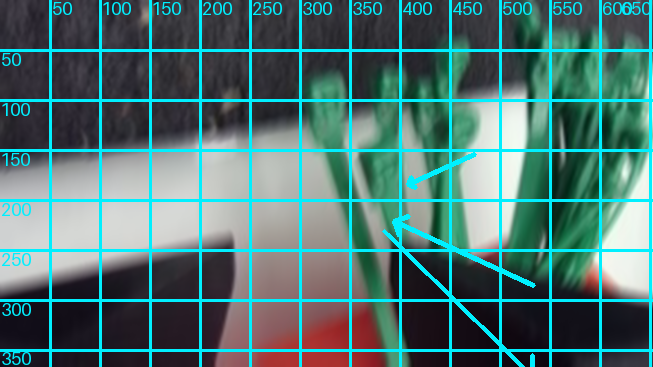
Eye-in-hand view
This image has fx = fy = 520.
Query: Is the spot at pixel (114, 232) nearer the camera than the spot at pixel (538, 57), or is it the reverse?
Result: The spot at pixel (538, 57)
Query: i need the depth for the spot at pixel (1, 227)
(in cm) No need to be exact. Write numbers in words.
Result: Fourteen centimetres
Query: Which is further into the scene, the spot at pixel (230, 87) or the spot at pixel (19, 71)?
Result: The spot at pixel (230, 87)
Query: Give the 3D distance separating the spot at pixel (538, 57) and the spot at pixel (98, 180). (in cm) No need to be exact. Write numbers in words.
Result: Thirteen centimetres
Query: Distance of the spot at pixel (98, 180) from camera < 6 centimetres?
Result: No
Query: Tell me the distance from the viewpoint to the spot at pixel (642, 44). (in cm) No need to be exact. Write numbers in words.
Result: Twenty-eight centimetres
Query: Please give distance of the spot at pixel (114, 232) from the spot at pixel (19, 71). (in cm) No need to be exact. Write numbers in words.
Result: Six centimetres
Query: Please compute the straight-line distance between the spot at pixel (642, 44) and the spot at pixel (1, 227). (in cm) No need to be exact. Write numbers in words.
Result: Thirty-six centimetres
